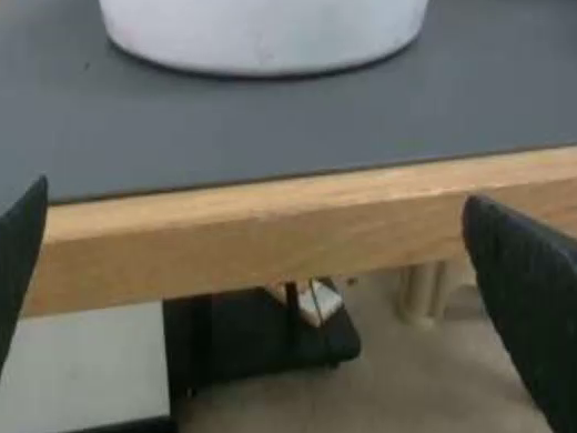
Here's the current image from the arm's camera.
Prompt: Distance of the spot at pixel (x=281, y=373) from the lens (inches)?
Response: Roughly 49.2 inches

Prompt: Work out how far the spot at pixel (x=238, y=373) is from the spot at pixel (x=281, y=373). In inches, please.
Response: Roughly 4.7 inches

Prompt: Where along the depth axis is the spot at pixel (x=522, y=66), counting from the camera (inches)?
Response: Roughly 11.3 inches

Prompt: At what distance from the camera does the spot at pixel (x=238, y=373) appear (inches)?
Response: Roughly 46.3 inches

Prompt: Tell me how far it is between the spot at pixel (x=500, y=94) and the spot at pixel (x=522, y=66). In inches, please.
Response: Roughly 1.5 inches

